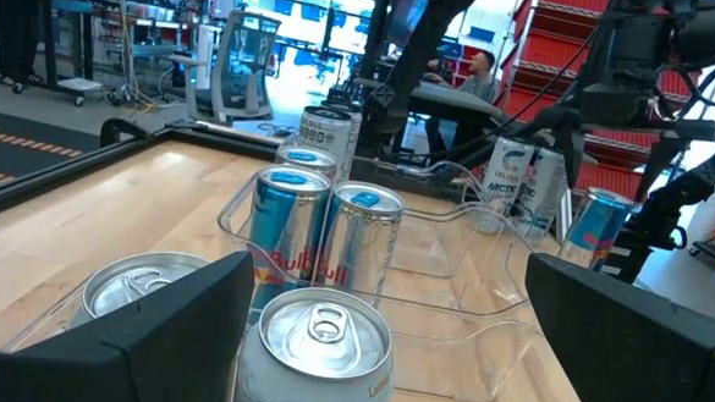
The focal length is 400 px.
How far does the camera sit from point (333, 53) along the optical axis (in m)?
3.447

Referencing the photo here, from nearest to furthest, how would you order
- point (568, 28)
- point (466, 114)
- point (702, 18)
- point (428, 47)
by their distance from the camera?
point (702, 18) → point (428, 47) → point (466, 114) → point (568, 28)

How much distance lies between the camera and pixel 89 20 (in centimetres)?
345.5

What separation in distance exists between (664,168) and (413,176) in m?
0.391

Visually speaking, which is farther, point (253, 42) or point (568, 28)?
point (253, 42)

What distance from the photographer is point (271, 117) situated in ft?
8.140

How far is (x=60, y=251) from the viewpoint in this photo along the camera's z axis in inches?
14.47

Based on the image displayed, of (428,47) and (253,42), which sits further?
(253,42)

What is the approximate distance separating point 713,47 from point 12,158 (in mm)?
2791

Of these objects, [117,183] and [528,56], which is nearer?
[117,183]

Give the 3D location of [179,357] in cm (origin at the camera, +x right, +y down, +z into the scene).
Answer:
(-3.2, 2.8, 7.0)

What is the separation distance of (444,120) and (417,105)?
10.4 centimetres

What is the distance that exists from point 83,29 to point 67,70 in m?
0.403

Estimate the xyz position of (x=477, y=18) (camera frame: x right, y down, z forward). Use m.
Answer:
(0.875, -1.329, 2.863)

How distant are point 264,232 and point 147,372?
0.710ft

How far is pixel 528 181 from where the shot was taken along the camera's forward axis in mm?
622

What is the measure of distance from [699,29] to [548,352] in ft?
1.186

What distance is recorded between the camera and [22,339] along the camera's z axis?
0.272 metres

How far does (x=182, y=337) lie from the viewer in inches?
2.80

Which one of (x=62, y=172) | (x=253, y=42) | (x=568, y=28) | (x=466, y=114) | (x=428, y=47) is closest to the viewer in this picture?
(x=62, y=172)

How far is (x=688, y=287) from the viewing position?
245.6cm

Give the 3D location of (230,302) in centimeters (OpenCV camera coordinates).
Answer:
(-2.9, 2.3, 9.0)

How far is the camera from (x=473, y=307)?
1.372ft
